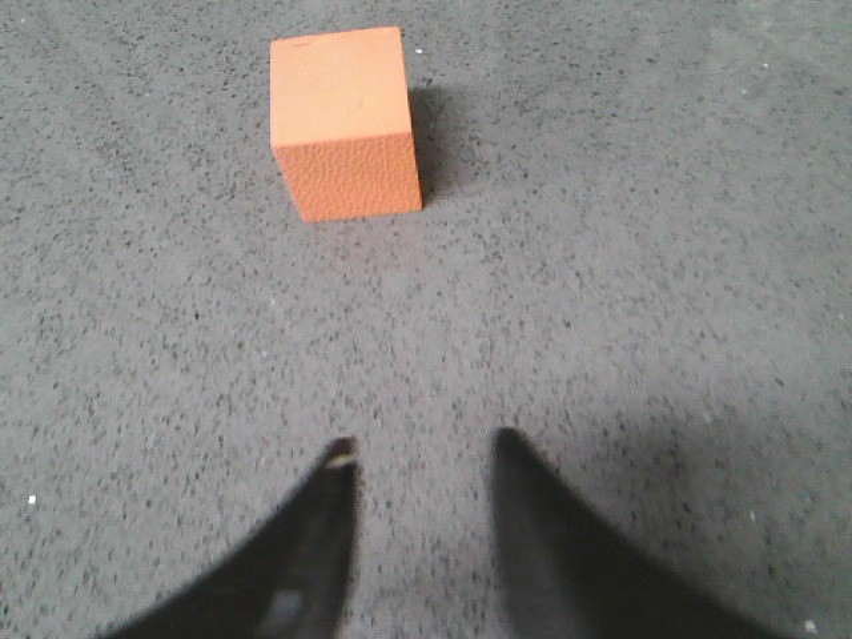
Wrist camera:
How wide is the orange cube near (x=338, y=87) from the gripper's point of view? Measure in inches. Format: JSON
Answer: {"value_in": 2.3}
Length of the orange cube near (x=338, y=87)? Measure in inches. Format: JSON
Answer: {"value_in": 3.3}
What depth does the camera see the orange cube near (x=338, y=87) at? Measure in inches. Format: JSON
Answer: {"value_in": 11.2}
